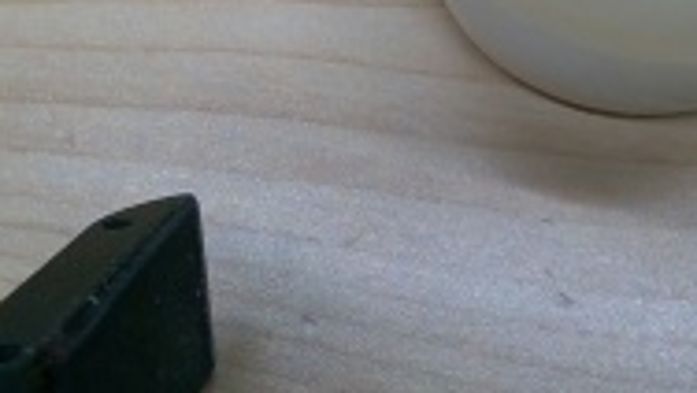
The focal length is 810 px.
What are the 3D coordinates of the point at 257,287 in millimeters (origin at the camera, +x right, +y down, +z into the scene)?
(-12, 12, 109)

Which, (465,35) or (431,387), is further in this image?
(465,35)

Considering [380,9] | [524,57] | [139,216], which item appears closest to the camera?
[139,216]

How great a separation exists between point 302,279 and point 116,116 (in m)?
0.04

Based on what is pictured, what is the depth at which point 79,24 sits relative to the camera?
134 millimetres

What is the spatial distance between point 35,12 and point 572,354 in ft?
0.33

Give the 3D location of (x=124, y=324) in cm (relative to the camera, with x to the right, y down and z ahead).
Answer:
(-1.9, 1.1, 7.4)

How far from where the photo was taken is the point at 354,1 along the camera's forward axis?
131 mm

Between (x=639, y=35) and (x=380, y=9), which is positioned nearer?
(x=639, y=35)

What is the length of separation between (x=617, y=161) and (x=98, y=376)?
0.08 meters

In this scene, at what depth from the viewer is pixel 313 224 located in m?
0.11

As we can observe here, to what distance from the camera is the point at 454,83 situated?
0.398 feet

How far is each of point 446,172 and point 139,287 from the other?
0.05 metres

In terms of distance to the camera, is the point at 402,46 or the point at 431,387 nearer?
the point at 431,387

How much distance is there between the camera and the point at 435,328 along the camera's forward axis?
104 mm

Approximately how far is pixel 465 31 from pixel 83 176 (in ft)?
0.20

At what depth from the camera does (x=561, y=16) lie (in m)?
0.10

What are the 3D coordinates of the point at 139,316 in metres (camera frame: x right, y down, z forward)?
(-0.019, 0.011, 0.076)

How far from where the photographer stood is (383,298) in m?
0.11

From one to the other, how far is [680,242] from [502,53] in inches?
1.43

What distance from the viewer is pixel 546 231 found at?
108 mm

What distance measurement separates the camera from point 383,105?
0.12 metres

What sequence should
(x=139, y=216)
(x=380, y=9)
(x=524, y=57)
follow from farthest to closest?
(x=380, y=9) > (x=524, y=57) > (x=139, y=216)
